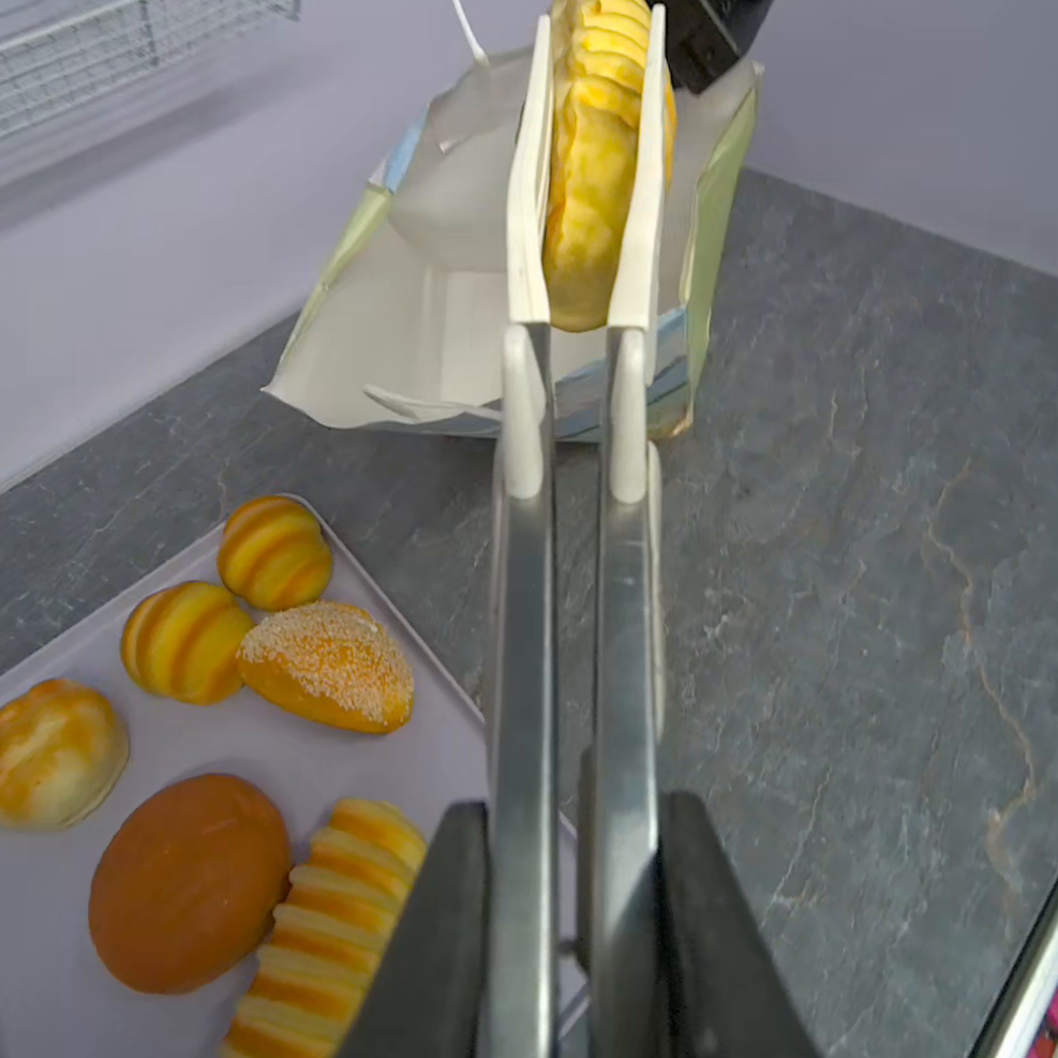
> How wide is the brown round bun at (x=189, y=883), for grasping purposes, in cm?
8.9
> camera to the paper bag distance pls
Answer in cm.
38.0
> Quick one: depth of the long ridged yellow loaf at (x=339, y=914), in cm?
33.6
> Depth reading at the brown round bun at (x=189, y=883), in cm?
34.9
